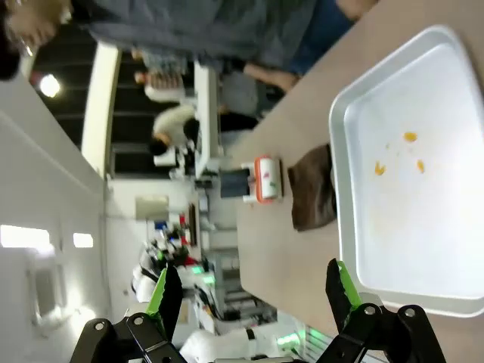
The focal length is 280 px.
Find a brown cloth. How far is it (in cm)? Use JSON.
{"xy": [310, 177], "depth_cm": 58.9}
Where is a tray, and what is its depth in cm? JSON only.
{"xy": [411, 221], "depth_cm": 34.1}
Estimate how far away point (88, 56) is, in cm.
490.6
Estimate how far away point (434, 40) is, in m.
0.26
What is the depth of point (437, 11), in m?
0.25
